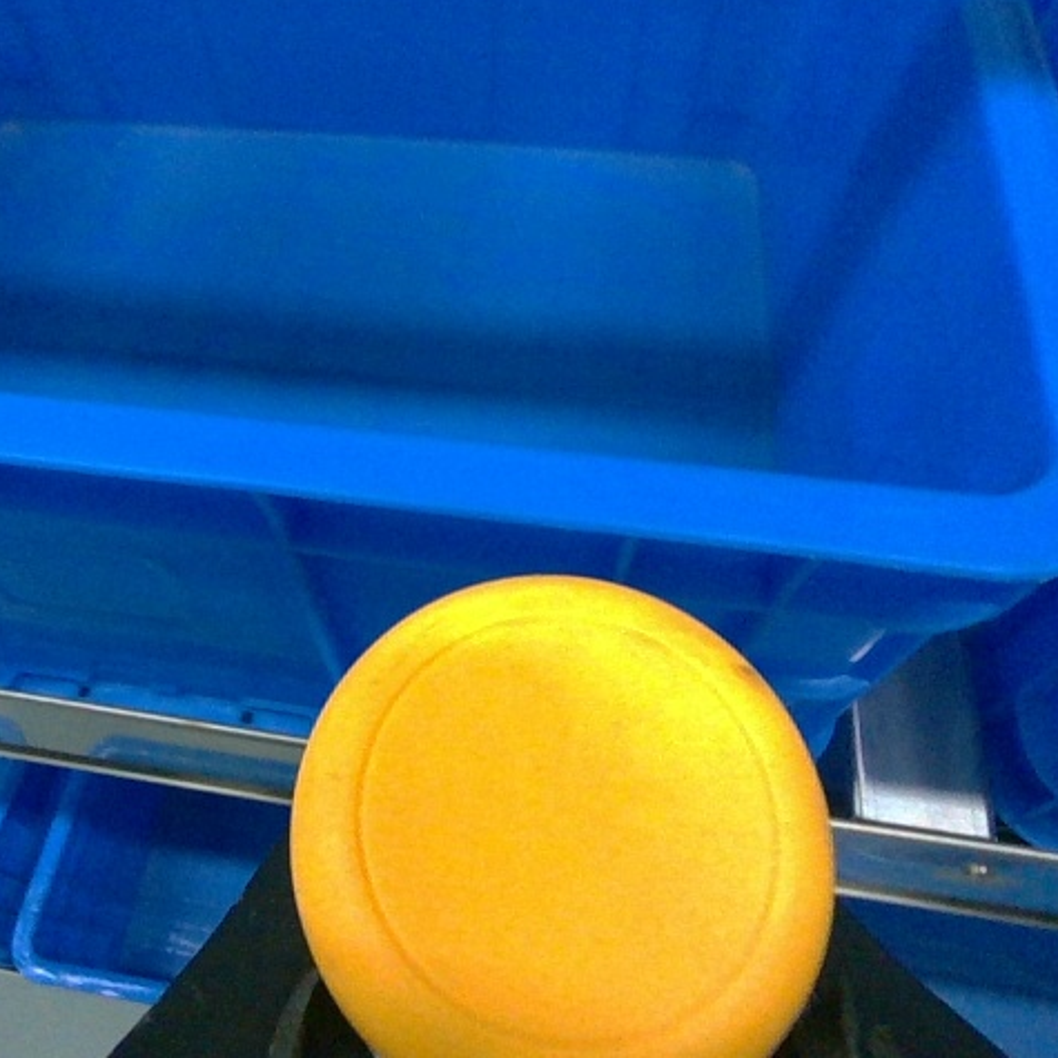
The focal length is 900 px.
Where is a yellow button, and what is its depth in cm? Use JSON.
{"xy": [569, 816], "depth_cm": 6.5}
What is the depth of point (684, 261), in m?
0.396
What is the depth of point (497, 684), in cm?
6.8
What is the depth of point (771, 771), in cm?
6.5
